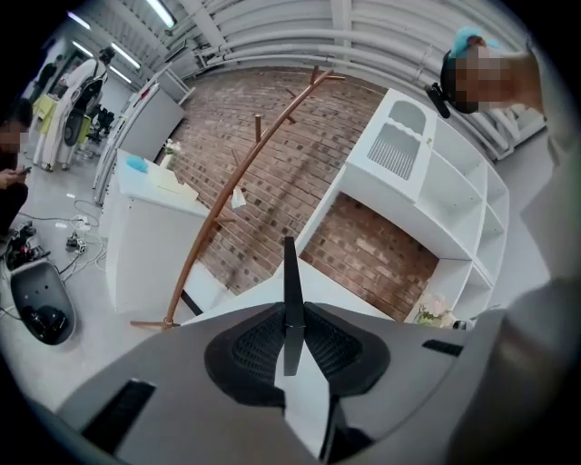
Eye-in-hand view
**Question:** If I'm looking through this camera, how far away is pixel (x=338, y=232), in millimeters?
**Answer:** 744 millimeters.

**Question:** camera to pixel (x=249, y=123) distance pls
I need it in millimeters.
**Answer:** 953 millimeters.

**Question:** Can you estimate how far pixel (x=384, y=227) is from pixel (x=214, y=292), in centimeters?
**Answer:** 115 centimeters.

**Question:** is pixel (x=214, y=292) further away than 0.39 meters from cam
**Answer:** Yes.

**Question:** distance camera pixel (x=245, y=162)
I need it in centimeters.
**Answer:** 44 centimeters.

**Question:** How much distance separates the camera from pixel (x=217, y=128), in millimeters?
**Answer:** 1030 millimeters.

